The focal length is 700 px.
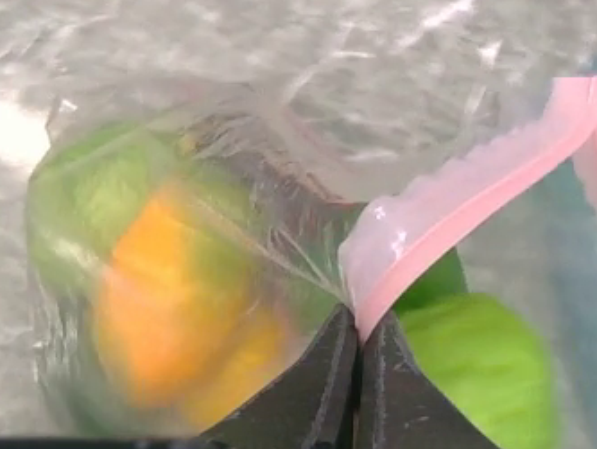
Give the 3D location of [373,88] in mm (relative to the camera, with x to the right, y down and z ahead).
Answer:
(53, -93, 485)

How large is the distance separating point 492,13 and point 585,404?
30.8cm

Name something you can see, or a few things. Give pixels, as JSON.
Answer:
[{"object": "pale pink zipper strip", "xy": [490, 191]}]

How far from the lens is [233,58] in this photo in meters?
0.460

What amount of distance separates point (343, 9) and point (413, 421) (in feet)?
1.420

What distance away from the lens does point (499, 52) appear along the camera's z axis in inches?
20.24

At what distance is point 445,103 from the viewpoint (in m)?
0.499

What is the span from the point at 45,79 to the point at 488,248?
309mm

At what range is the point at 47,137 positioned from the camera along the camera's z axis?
1.404 ft

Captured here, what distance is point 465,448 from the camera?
77 millimetres

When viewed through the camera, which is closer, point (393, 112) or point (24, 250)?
point (24, 250)

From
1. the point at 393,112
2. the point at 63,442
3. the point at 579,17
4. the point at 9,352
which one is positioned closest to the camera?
the point at 63,442

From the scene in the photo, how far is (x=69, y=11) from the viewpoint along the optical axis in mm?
435

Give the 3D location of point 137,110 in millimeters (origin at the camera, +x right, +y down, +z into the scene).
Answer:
(-96, -68, 441)

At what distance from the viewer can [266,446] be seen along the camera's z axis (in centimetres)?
7.8

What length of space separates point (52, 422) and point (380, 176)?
9.90 inches

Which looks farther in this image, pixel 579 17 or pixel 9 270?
pixel 579 17

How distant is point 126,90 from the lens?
0.441m
